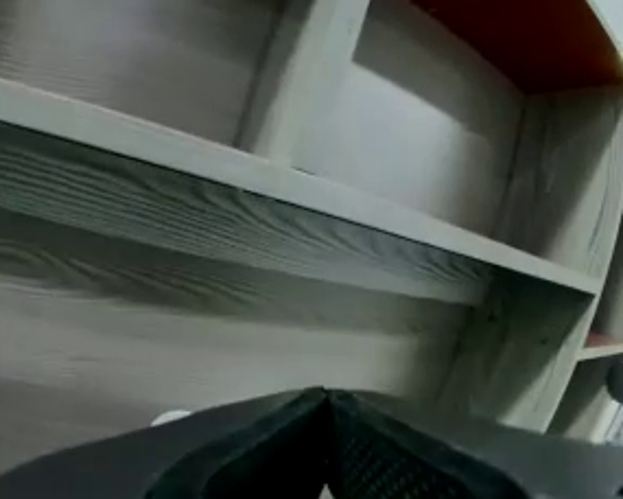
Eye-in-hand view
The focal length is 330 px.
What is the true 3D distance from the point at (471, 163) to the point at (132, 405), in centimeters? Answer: Roughly 38.8 centimeters.
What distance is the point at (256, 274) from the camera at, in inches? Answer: Roughly 10.0 inches.
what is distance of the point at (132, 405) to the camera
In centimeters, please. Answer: Roughly 23.9 centimeters.
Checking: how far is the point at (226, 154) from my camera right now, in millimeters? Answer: Roughly 99 millimeters.
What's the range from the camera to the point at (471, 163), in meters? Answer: Roughly 0.318 meters.
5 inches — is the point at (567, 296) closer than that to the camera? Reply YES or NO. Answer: NO.
